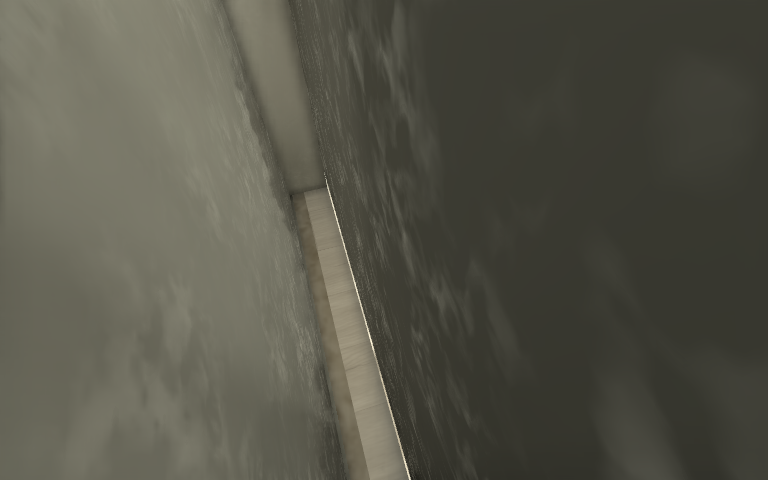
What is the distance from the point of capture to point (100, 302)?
16.5cm

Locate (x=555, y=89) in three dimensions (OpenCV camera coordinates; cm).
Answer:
(3.6, -3.1, 7.4)

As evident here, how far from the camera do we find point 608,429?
0.085 metres

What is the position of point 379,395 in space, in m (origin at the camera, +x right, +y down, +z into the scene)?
(-0.014, 0.466, 1.075)

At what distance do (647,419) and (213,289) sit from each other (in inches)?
12.51

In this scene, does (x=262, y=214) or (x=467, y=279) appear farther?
(x=262, y=214)

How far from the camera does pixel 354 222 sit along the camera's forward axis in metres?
0.634

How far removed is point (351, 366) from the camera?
1121 mm

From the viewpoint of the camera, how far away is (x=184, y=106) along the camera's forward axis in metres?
0.367

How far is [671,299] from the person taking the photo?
60 millimetres

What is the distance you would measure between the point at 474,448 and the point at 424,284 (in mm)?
100

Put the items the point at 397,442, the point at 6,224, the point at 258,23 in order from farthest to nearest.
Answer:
1. the point at 397,442
2. the point at 258,23
3. the point at 6,224

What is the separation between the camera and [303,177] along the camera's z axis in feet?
4.713

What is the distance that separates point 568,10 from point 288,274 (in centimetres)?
82.1

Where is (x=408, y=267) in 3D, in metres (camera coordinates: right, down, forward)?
(0.018, 0.021, 0.268)

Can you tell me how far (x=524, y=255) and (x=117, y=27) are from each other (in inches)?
12.53

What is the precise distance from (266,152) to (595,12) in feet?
3.471

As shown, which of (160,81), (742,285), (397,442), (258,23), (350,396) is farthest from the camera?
(350,396)

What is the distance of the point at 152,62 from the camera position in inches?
12.12

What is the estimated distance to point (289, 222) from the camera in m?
1.188

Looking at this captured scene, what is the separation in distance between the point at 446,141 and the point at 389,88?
78 mm

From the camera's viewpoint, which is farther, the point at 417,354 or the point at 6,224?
the point at 417,354

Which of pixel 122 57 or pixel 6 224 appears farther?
pixel 122 57
